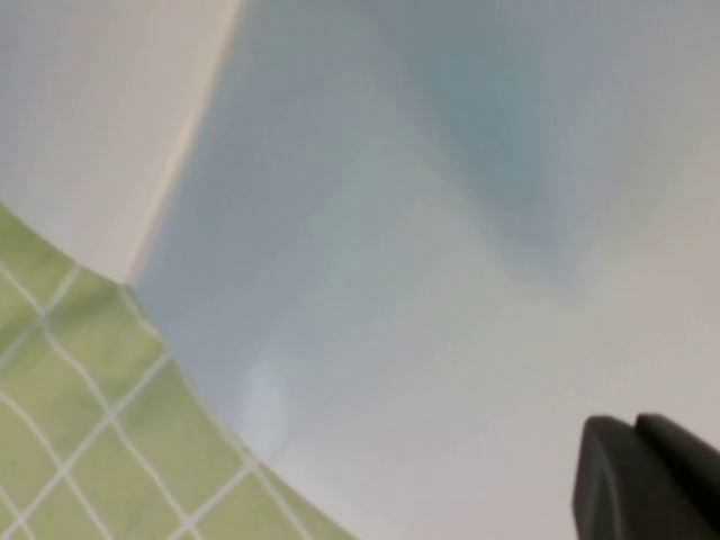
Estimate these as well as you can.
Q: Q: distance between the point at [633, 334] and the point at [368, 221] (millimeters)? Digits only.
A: 69
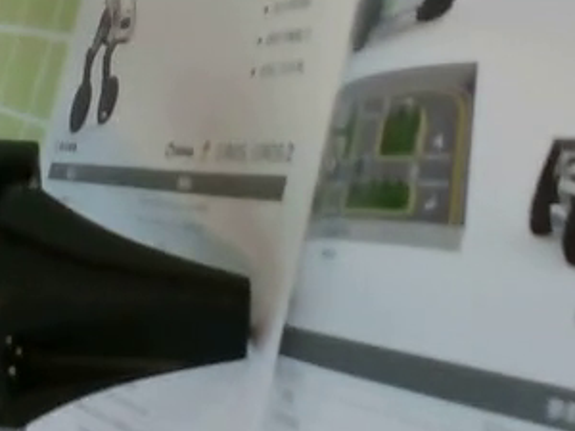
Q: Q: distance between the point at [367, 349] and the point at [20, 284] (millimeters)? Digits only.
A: 98
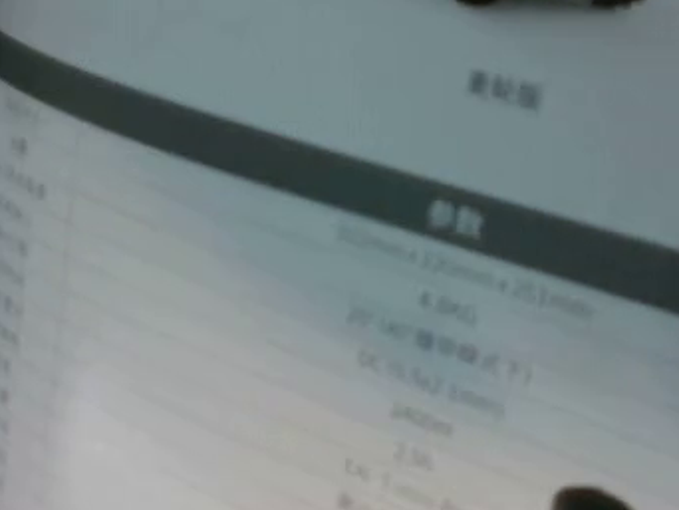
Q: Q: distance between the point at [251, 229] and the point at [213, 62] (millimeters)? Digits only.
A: 21
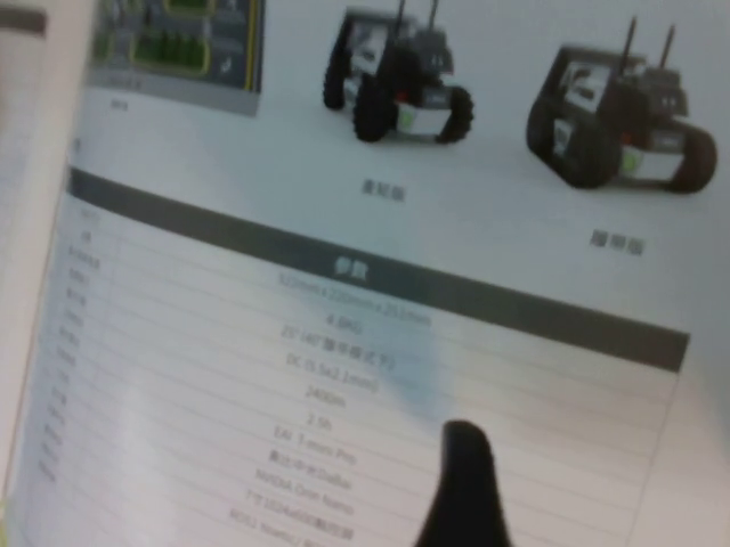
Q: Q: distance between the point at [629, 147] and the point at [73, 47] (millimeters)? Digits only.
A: 146
